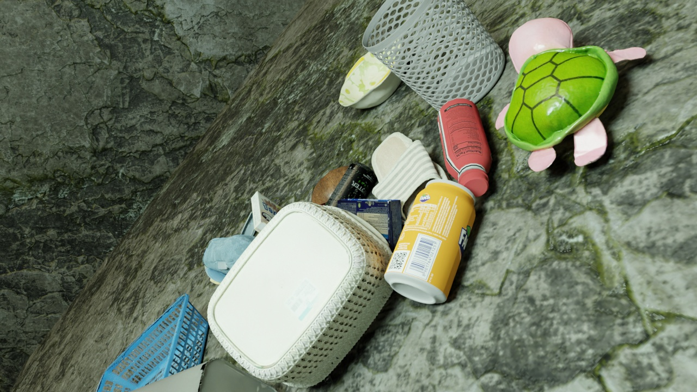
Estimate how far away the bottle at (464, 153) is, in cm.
69.5
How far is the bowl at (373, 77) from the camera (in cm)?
110.5
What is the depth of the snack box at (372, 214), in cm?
77.3
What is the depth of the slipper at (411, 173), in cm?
80.2
